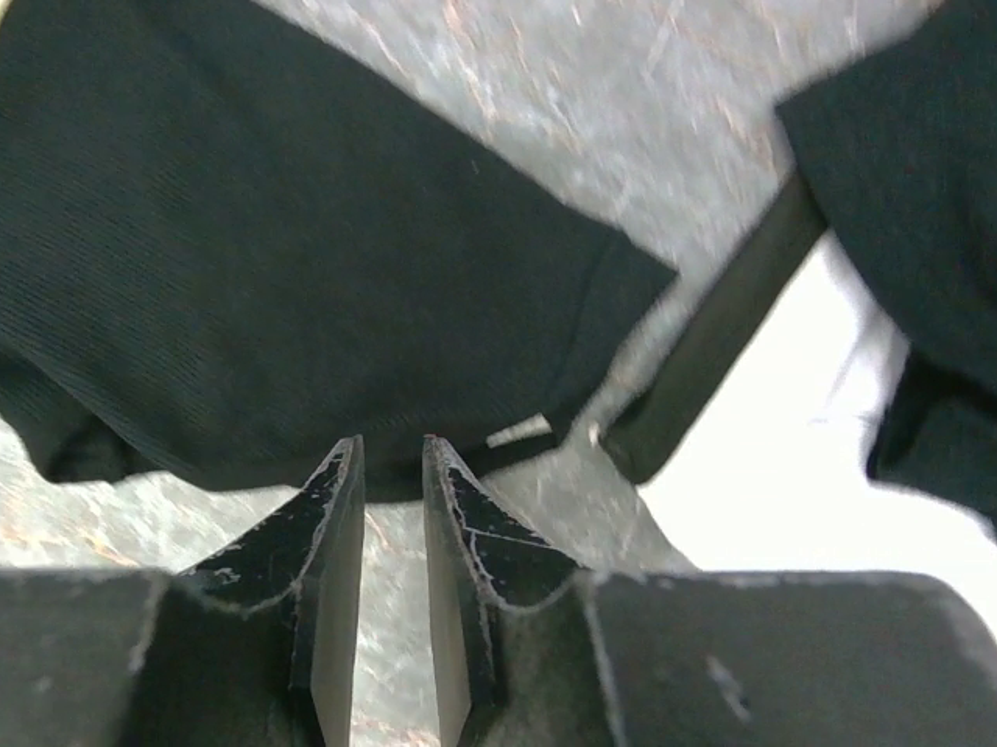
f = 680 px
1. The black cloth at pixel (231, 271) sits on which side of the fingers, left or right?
left
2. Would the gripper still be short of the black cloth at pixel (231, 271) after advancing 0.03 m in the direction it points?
Yep.
